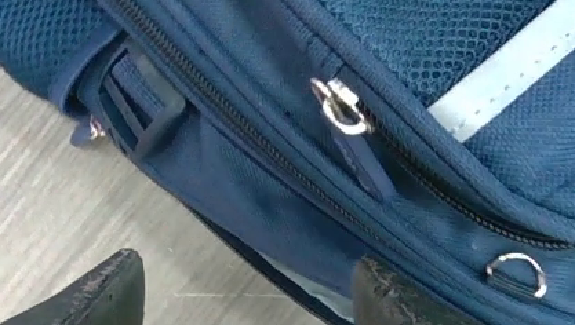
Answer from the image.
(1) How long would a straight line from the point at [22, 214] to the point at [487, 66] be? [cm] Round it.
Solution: approximately 21 centimetres
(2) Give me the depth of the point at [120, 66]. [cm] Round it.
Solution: approximately 19 centimetres
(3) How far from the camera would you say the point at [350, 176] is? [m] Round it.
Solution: approximately 0.14 metres
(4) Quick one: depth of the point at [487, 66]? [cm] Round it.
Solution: approximately 11 centimetres
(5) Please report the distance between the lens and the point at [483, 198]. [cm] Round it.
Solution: approximately 11 centimetres
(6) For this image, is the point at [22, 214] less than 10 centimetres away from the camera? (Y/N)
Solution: N
